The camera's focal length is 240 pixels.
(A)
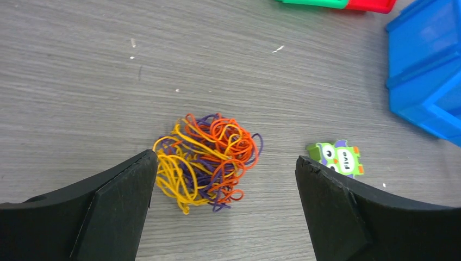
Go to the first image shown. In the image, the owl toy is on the right.
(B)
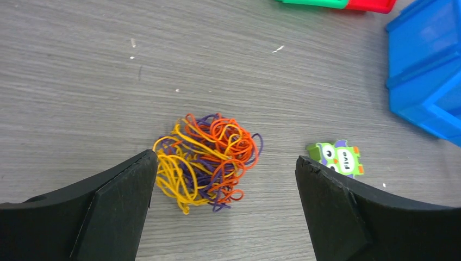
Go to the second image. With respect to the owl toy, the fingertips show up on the left side of the frame.
